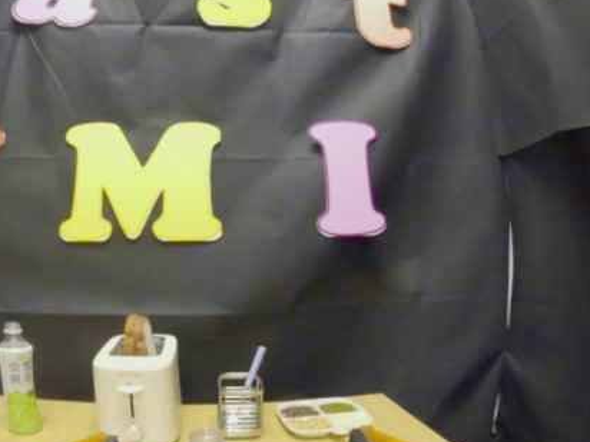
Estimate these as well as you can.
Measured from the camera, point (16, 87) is 90 centimetres away.
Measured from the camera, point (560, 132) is 88 centimetres away.
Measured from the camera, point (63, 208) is 89 centimetres away.
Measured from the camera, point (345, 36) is 112 centimetres away.
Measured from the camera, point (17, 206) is 86 centimetres away.
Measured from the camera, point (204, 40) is 105 centimetres away.
